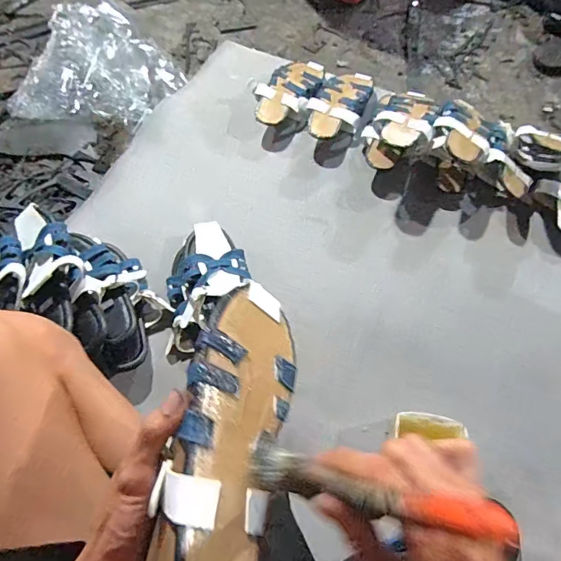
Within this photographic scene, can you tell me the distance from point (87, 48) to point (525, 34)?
1.00 metres

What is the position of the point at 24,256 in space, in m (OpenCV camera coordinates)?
(-0.356, -0.034, 0.562)

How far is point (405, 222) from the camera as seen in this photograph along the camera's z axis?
29.60 inches

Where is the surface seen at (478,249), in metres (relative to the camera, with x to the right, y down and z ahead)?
(0.354, -0.056, 0.724)

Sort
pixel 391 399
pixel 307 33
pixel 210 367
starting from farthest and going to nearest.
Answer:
pixel 307 33, pixel 391 399, pixel 210 367

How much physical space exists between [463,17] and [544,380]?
0.86 meters

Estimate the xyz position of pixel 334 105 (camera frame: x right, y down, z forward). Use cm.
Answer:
(10.6, -34.5, 79.7)

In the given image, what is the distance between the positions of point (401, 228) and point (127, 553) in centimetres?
64.0

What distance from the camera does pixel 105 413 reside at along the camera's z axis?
1.264 ft

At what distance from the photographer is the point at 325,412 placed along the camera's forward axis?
595 millimetres

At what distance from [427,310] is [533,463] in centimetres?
25.9

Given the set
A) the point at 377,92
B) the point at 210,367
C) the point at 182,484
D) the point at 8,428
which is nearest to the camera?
the point at 182,484

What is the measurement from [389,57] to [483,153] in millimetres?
374

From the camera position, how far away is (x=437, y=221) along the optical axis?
2.466 ft

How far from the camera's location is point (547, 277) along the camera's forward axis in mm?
702

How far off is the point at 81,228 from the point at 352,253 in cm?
47.1

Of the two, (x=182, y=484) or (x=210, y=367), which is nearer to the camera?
(x=182, y=484)

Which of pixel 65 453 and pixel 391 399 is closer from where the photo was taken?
pixel 65 453

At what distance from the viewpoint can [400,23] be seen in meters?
0.97

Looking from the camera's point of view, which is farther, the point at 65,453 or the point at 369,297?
the point at 369,297

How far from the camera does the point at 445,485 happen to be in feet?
0.83

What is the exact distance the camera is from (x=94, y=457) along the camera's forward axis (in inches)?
14.67

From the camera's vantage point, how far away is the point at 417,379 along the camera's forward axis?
0.64 m
